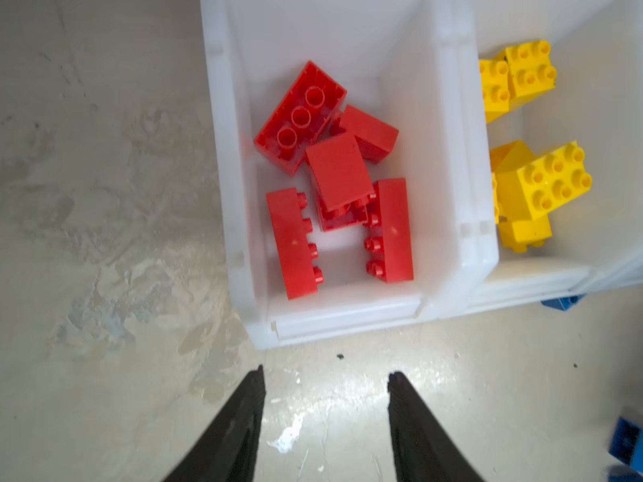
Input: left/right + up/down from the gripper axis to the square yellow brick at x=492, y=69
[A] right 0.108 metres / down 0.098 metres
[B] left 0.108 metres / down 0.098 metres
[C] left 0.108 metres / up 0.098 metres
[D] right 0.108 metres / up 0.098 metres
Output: [D]
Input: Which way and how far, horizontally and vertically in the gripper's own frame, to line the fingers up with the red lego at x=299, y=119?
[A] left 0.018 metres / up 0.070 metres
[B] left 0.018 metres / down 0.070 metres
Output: [A]
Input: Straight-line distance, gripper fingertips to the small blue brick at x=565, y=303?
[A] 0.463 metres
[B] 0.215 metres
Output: [B]
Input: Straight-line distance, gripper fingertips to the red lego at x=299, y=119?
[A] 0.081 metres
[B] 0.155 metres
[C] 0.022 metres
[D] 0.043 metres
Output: [B]
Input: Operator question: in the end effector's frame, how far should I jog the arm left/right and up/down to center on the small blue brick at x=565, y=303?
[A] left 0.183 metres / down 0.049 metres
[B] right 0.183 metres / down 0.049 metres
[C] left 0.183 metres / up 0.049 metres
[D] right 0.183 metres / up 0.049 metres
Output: [B]
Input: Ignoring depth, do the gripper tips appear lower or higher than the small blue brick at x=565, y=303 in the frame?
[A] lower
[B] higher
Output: [A]
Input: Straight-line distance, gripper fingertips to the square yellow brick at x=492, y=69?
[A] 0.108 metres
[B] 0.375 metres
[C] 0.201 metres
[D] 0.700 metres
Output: [C]
